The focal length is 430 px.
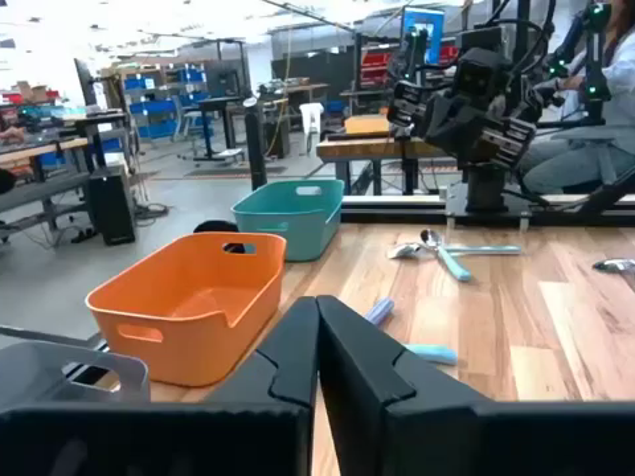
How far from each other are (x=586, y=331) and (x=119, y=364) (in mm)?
413

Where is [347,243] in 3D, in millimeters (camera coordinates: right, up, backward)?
(45, -9, -683)

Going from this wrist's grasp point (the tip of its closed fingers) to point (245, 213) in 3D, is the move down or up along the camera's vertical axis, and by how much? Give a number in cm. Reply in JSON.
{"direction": "up", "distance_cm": 5.5}

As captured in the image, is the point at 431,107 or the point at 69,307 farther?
the point at 69,307

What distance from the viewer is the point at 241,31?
194.95 inches

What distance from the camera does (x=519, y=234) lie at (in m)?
0.666

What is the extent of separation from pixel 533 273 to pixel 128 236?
3489 millimetres

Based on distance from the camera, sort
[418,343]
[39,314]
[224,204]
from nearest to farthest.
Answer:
[418,343]
[39,314]
[224,204]

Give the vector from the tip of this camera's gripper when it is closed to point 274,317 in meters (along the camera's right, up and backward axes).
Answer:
(-0.050, -0.070, -0.370)

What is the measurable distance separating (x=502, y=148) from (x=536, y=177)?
1.704m

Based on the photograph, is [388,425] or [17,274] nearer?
[388,425]

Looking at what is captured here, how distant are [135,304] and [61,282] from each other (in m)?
2.820

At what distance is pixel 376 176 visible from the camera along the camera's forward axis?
9.001ft

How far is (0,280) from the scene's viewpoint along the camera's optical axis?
2.859 meters

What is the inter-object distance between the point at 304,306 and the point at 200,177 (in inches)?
207.39

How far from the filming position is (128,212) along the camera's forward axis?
3438 millimetres

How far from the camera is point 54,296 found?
8.437ft

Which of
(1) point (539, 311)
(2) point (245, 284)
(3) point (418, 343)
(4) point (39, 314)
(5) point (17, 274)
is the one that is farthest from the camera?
(5) point (17, 274)

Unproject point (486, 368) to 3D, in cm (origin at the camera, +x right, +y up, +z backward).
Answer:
(14.4, -11.2, -38.1)

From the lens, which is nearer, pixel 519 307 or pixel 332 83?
pixel 519 307

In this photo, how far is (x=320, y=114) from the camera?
5281 mm

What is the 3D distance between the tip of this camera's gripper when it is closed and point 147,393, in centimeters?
20.5

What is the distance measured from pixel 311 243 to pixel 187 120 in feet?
18.311

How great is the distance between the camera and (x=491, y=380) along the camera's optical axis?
14.40 inches

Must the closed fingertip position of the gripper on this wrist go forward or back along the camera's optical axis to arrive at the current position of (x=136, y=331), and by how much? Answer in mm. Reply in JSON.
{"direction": "forward", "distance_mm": 249}

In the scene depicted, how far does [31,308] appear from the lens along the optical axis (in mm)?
2431

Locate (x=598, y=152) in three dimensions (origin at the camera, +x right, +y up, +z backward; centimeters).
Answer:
(121.4, 37.0, -196.0)
